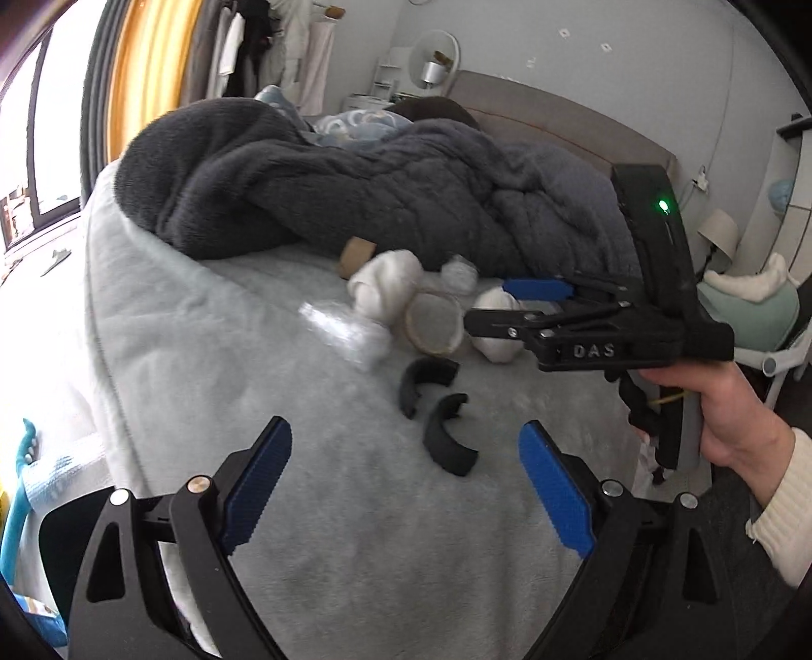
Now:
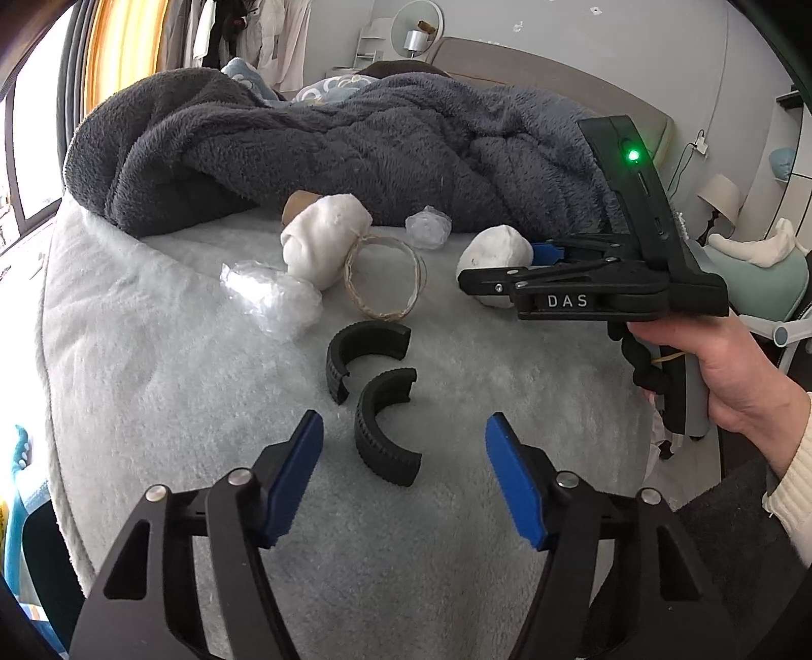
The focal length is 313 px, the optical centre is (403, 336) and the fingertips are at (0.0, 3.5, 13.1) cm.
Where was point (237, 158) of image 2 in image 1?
[300, 200]
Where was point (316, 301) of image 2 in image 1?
[388, 339]
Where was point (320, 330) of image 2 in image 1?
[388, 362]
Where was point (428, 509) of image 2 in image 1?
[478, 492]
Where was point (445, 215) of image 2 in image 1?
[473, 265]
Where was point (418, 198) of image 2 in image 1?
[451, 247]
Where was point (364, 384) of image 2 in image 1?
[430, 405]
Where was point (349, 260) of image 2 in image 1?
[410, 307]
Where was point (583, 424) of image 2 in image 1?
[582, 438]
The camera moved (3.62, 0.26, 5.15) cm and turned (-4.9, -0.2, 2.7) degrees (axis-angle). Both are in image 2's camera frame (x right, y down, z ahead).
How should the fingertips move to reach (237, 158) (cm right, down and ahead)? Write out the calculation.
Same point in image 1: (300, 200)
Lens distortion: too large to triangulate
Depth by eye ≈ 20.6 cm
Right of the camera ≈ -14.1 cm
Down from the camera ≈ -15.2 cm
From the fingertips = (right, down, depth) − fingertips = (-14.1, -15.2, 20.6) − (0.0, 3.5, 13.1) = (-14.1, -18.7, 7.5) cm
Would closing now pinch that exact spot? no
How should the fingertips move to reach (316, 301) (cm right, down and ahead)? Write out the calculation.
Same point in image 1: (388, 339)
Lens distortion: small
Corrected for the turn = (388, 339) rotated by (4.9, 0.2, -2.7) degrees = (389, 313)
Shift in x = 389 − 316 = 73 px
Pixels from centre = 389 − 403 = -14 px
Depth = (focal length × move right − pixels from centre × move ahead) ÷ shift = (313 × 3.62 − (-14) × 5.15) ÷ 73 = (1133.06 − (-72.1)) ÷ 73 = 1205.16 ÷ 73 = 16.5 cm
Right of the camera ≈ -4.7 cm
Down from the camera ≈ -1.9 cm
From the fingertips = (right, down, depth) − fingertips = (-4.7, -1.9, 16.5) − (0.0, 3.5, 13.1) = (-4.7, -5.4, 3.4) cm
Would closing now pinch that exact spot? no
